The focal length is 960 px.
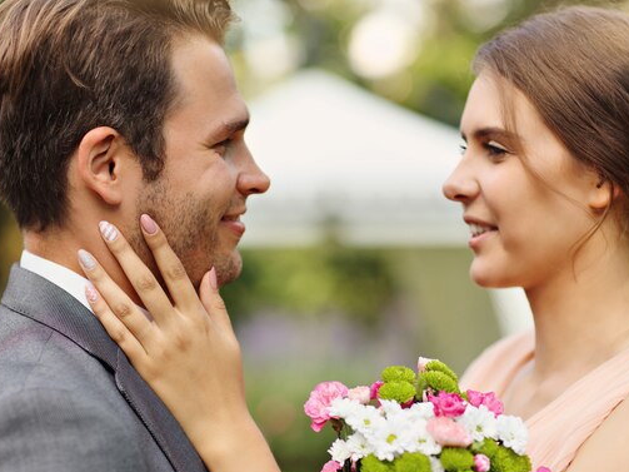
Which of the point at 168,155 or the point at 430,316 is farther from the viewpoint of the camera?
the point at 430,316

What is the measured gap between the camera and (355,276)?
56.0 feet

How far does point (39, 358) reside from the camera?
2.44m

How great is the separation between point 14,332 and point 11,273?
0.78 feet

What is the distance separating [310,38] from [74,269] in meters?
18.4

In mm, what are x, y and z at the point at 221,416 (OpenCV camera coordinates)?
(-274, 532, 2828)

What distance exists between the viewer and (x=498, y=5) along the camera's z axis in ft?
73.4

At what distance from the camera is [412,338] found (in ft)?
49.8

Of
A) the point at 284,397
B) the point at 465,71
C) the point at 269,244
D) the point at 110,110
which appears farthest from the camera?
the point at 269,244

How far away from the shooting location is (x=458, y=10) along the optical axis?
21.9m

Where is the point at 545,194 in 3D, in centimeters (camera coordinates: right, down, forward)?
(79, -14, 327)

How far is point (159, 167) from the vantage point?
2.82 meters

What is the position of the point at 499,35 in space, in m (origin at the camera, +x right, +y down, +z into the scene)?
(0.70, -0.75, 3.61)

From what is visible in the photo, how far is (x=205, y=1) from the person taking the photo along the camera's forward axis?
3.03m

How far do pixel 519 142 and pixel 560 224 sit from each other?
319 mm

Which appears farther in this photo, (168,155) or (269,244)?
(269,244)

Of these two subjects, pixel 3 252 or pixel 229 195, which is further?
pixel 3 252

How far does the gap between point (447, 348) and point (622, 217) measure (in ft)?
36.9

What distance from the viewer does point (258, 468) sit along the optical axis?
281 cm

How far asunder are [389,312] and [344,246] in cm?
196

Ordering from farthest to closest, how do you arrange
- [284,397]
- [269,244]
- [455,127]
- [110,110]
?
[455,127] → [269,244] → [284,397] → [110,110]

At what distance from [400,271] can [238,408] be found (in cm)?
1399

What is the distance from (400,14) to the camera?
21.3m
